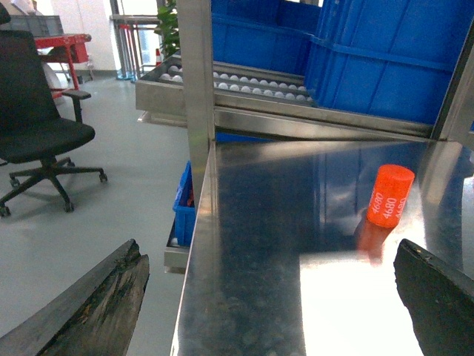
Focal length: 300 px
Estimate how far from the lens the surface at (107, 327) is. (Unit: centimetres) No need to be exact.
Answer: 8cm
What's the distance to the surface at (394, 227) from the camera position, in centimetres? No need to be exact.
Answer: 43cm
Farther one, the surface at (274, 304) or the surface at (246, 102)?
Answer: the surface at (246, 102)
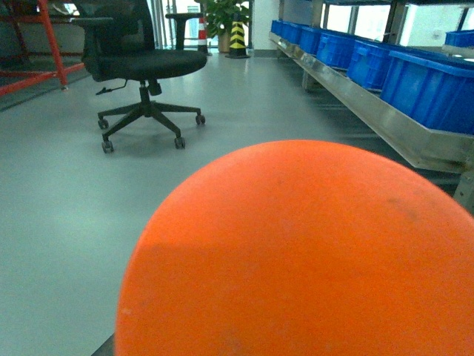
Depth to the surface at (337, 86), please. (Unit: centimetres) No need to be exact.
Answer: 141cm
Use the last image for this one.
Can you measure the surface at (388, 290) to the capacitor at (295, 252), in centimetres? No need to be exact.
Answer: 2cm
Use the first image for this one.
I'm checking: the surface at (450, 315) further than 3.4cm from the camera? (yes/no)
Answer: yes
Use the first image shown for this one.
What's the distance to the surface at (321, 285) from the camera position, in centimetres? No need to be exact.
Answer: 34cm
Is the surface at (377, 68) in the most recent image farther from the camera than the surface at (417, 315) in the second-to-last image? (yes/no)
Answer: yes
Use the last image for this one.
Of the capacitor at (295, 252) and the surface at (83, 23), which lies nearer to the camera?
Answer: the capacitor at (295, 252)
